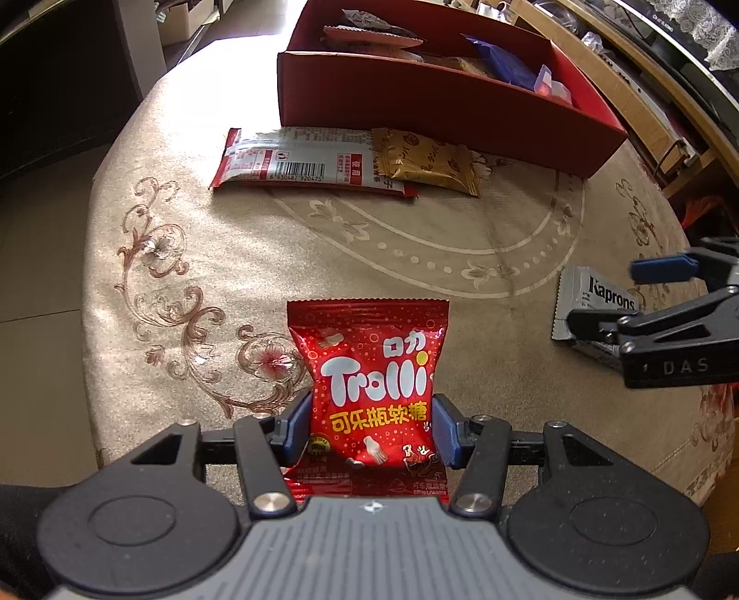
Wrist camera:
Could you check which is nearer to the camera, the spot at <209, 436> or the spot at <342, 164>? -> spot at <209, 436>
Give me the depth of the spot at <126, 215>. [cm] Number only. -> 17.8
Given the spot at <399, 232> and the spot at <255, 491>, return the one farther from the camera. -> spot at <399, 232>
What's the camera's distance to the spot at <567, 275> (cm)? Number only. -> 20.8
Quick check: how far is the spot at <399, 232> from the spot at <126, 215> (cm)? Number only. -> 18.2
